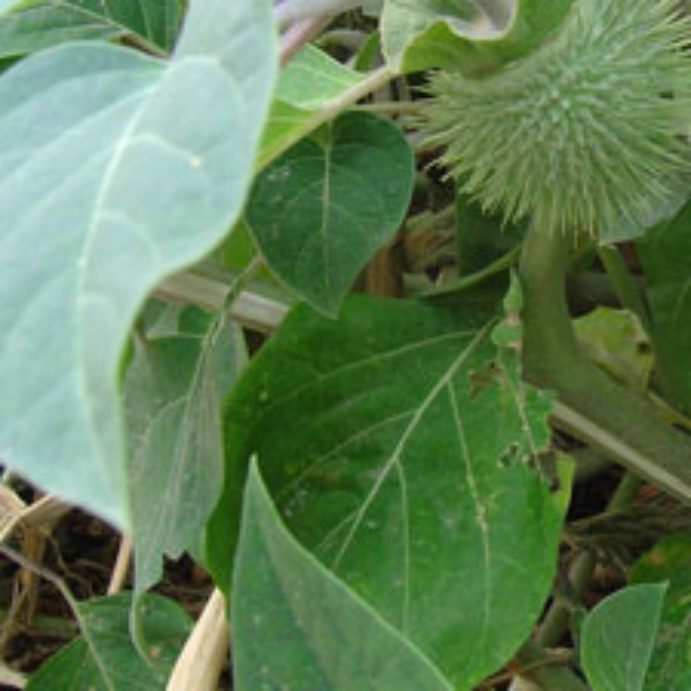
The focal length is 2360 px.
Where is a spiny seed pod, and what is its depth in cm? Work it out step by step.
Position in the image: (575, 112)
Endpoints: (480, 204), (677, 10)
Size in the image = sqrt((677 - 480)^2 + (204 - 10)^2) = 276 px
Real size ≈ 4.4 cm
Distance = focal length * real size / size in the image = 2360 * 4.4 / 276 = 37.6 cm
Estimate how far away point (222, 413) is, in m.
0.421
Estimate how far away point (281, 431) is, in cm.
41.9
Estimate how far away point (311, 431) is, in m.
0.420
